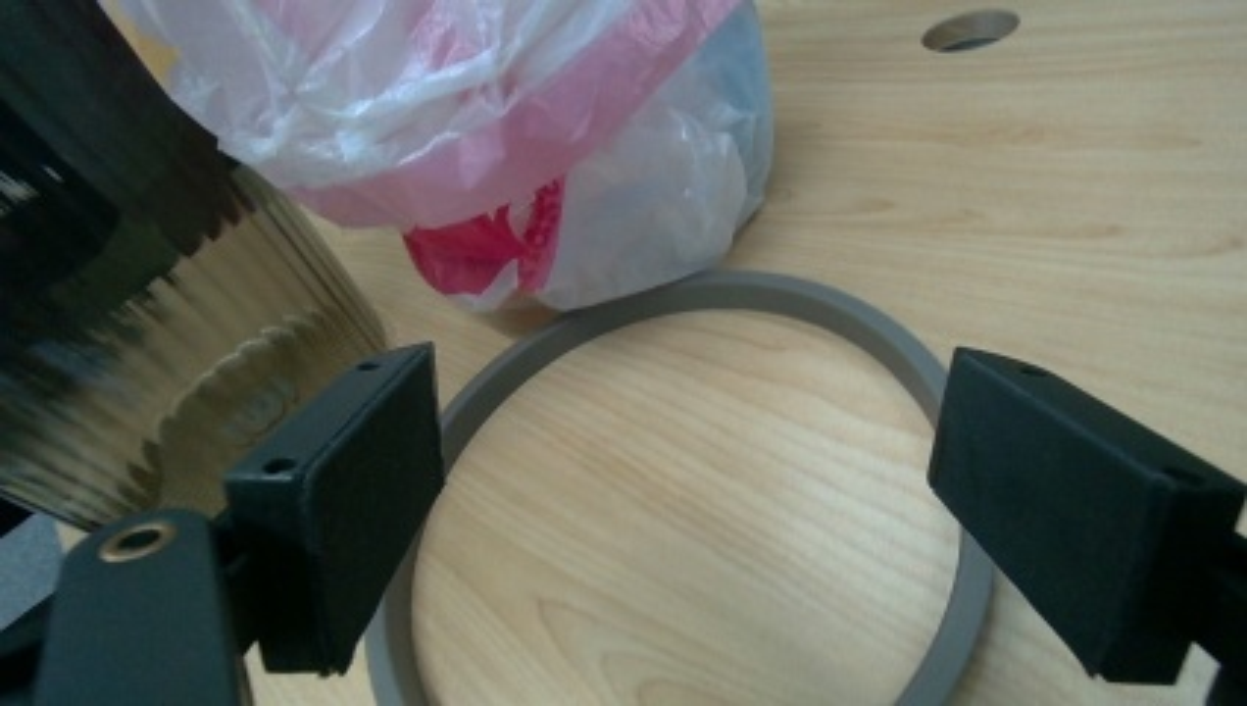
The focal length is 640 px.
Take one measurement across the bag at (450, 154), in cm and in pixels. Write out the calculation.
Actual span ≈ 22.0 cm
Opposite edges: (230, 154), (769, 154)
Apparent span = 769 - 230 = 539 px
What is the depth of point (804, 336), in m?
0.253
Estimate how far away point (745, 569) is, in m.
0.197
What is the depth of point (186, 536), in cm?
6.1
